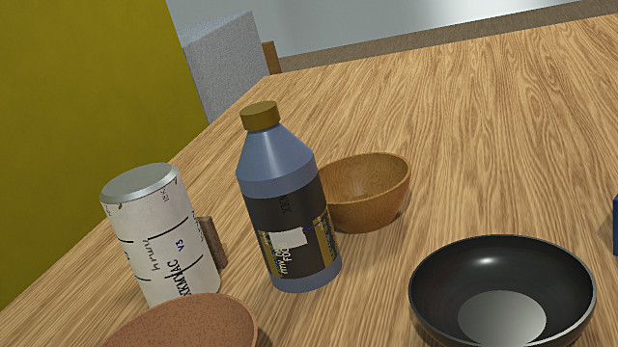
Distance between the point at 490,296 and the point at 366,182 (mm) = 204 millimeters
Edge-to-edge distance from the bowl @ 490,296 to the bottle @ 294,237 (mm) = 83 millimeters
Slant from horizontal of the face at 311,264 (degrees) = 90 deg
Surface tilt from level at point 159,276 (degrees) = 90 deg
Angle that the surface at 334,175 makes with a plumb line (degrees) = 21 deg
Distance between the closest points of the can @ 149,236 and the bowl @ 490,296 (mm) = 179 millimeters
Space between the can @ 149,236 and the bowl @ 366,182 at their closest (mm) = 101 millimeters
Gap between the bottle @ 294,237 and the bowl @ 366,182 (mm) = 6 millimeters
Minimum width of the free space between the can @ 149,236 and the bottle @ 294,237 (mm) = 46 millimeters
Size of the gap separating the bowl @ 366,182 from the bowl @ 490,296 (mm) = 83 millimeters
